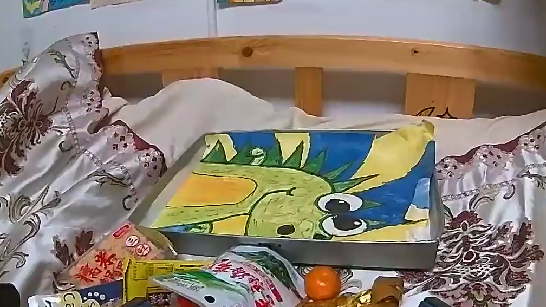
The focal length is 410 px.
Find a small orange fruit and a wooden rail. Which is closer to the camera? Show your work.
Small orange fruit: at (322, 281), depth ≈ 36.4 cm
Wooden rail: at (336, 52), depth ≈ 63.6 cm
Depths: 36.4 < 63.6
Closer to the camera: small orange fruit
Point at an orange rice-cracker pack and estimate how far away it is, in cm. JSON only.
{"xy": [103, 261], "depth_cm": 39.7}
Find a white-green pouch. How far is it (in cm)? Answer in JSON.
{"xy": [238, 296], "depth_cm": 28.2}
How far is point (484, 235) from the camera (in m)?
0.410
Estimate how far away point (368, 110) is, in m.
0.691
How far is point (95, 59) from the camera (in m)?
0.696
